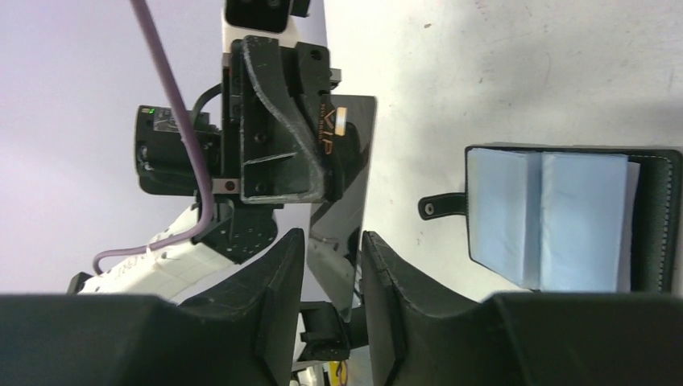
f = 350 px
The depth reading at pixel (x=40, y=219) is 0.67 meters.
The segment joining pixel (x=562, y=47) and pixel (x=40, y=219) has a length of 0.86 meters.
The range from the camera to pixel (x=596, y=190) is 0.18 meters.
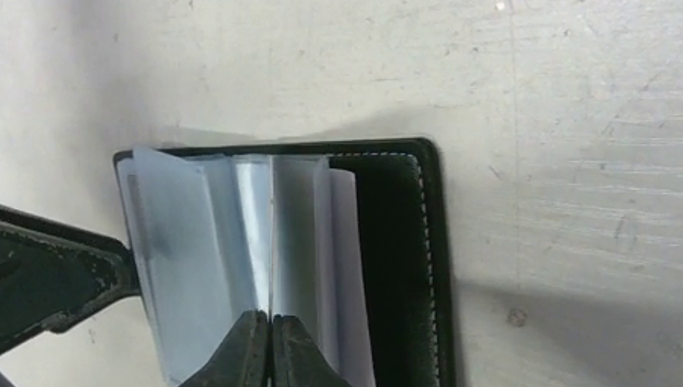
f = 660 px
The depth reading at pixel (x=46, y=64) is 0.30 meters.
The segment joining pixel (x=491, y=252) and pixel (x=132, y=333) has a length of 0.21 meters.
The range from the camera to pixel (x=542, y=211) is 0.14 meters.
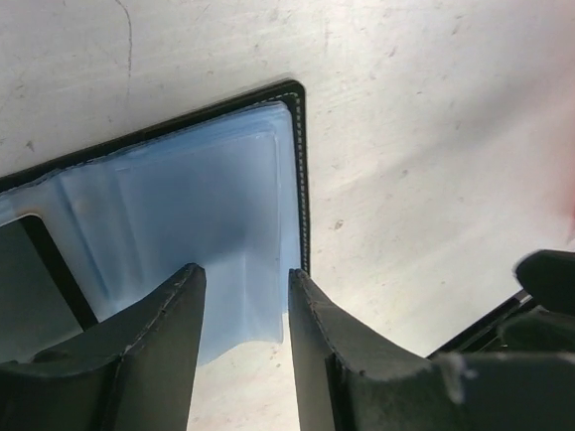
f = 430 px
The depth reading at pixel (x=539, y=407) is 0.03 meters.
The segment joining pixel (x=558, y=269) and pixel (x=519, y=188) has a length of 0.18 meters.
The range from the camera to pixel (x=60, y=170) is 0.11 meters.
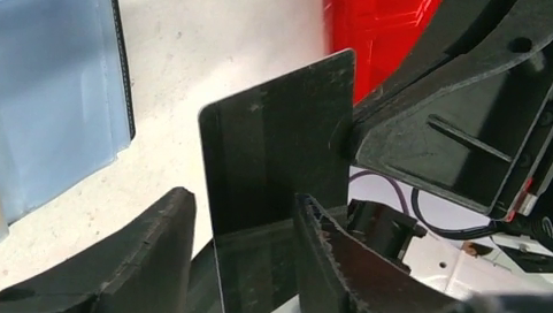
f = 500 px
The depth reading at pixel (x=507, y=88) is 0.20 meters.
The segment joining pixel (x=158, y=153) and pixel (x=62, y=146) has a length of 0.09 meters.
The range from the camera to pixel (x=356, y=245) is 0.10 meters.
